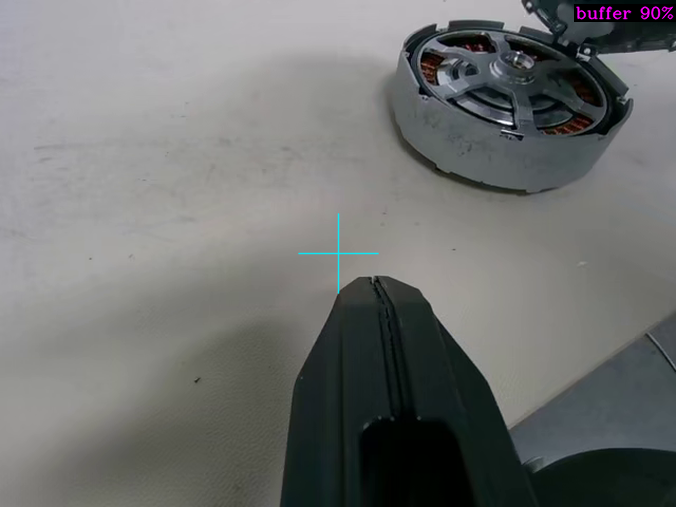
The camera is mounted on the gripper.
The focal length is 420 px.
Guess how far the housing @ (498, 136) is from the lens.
6.0 inches
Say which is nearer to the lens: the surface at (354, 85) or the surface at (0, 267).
the surface at (0, 267)
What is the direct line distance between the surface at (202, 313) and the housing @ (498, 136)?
4.7 inches
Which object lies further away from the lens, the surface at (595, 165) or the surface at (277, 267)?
the surface at (595, 165)
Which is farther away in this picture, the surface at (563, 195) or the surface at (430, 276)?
the surface at (563, 195)
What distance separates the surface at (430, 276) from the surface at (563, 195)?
3.1 inches
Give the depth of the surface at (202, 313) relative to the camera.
4.5 inches
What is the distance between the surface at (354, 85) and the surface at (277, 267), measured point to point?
4.5 inches
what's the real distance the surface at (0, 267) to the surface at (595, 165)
9.0 inches
